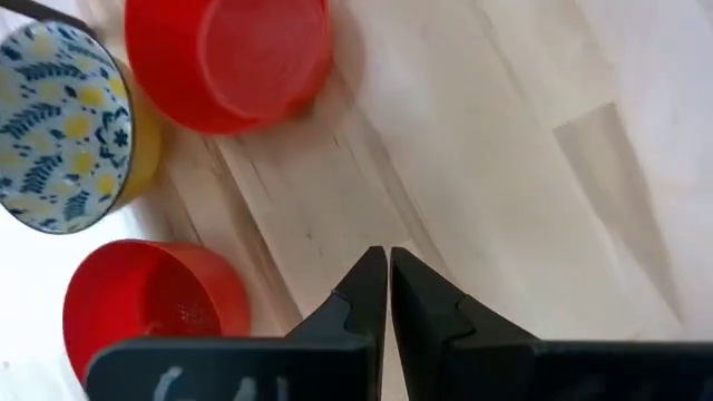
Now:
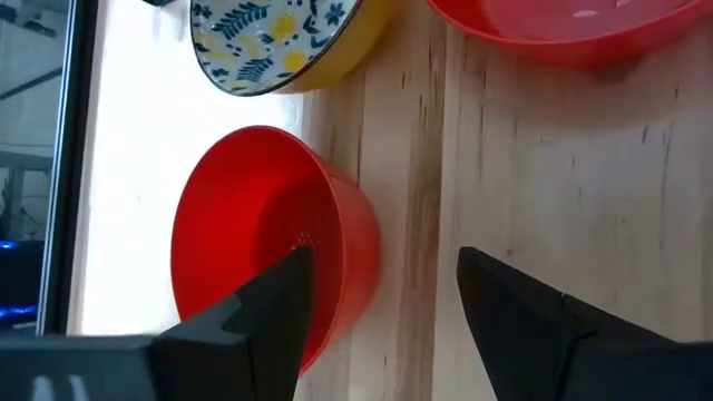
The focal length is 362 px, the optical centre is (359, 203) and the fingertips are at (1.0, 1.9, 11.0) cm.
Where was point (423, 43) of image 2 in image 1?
[195, 133]
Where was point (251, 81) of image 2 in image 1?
[80, 216]
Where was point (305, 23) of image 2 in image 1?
[100, 152]
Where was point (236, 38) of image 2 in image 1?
[46, 189]
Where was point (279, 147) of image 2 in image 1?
[129, 251]
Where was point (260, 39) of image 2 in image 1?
[67, 180]
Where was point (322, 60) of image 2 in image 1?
[131, 174]
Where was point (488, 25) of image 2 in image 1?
[229, 112]
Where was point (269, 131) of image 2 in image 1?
[116, 245]
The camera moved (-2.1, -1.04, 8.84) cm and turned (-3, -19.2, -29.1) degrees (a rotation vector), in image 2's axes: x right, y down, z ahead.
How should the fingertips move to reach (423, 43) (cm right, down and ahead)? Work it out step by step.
Same point in image 1: (195, 133)
Lens distortion: small
With the camera's turn undone = (195, 133) rotated by (3, 19.2, 29.1) degrees = (375, 81)
Disparity in x = 375 - 423 = -48 px
Pixels from centre = 375 - 359 = 16 px
Depth = (focal length * move right - pixels from centre * move ahead) / disparity = (362 * (-2.1) - 16 * 8.84) / (-48) = (-760.2 - 141.44) / (-48) = -901.64 / (-48) = 18.8 cm
Right of the camera = (x - centre x) * depth / focal length = (423 - 359) * 18.8 / 362 = 3.3 cm
Down from the camera = (y - centre y) * depth / focal length = (43 - 203) * 18.8 / 362 = -8.3 cm
Offset = (right, down, depth) - fingertips = (3.3, -8.3, 18.8) - (1.0, 1.9, 11.0) = (2.3, -10.2, 7.8) cm
Between the fingers? no
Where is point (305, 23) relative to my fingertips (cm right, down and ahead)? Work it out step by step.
Same point in image 1: (100, 152)
Lens distortion: small
With the camera's turn undone = (100, 152) rotated by (3, 19.2, 29.1) degrees = (298, 64)
Disparity in y = 64 - 23 = 41 px
Pixels from centre = 64 - 203 = -139 px
Depth = (focal length * move down - pixels from centre * move ahead) / disparity = (362 * (-1.04) - (-139) * 8.84) / 41 = (-376.48 - (-1228.76)) / 41 = 852.28 / 41 = 20.8 cm
Right of the camera = (x - centre x) * depth / focal length = (305 - 359) * 20.8 / 362 = -3.1 cm
Down from the camera = (y - centre y) * depth / focal length = (23 - 203) * 20.8 / 362 = -10.3 cm
Offset = (right, down, depth) - fingertips = (-3.1, -10.3, 20.8) - (1.0, 1.9, 11.0) = (-4.1, -12.2, 9.8) cm
Between the fingers? no
